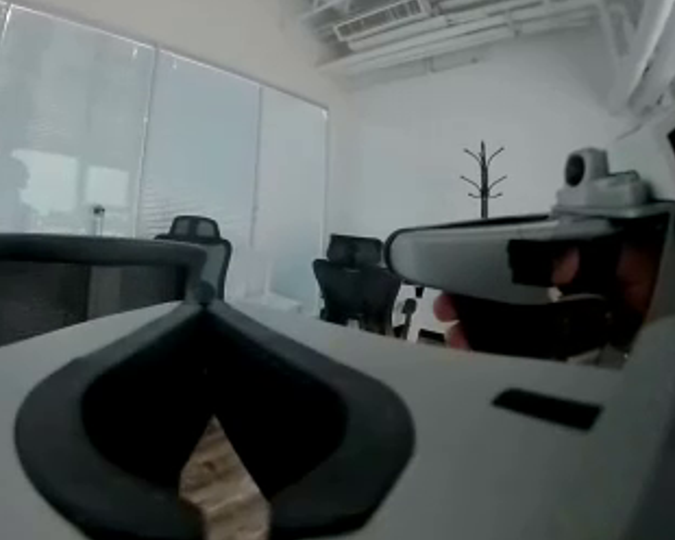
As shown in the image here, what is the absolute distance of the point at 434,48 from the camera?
278.1 centimetres

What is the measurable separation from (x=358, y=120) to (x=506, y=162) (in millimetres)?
1634

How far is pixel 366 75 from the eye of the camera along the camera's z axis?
353.1 centimetres

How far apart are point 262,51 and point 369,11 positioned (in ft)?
3.58

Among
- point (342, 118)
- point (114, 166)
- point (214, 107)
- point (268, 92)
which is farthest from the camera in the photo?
point (342, 118)

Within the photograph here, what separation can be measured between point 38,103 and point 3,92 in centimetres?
22.2

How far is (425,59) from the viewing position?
10.459 ft

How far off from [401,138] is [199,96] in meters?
2.19

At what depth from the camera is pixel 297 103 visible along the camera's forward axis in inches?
120.60

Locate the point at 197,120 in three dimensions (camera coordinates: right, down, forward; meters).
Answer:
(-1.016, -1.100, 2.134)

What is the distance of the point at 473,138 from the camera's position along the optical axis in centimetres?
309.5

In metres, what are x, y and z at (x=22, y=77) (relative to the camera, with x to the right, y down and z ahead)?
(-1.714, -0.984, 1.029)

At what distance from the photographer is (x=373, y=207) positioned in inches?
144.65

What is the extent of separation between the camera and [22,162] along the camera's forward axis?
1.20m

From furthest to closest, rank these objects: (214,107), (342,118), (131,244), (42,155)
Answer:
(342,118) > (214,107) > (42,155) > (131,244)

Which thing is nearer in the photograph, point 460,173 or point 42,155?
point 42,155

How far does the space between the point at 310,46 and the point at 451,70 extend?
1.54 m

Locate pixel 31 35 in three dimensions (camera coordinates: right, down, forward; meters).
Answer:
(-1.691, -1.262, 0.974)

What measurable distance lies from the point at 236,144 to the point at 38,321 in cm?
255.6

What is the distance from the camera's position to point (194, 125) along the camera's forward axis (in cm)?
212.5

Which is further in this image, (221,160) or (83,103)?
(221,160)

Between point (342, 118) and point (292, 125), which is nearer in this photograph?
point (292, 125)

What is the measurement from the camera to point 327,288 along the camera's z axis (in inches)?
86.16
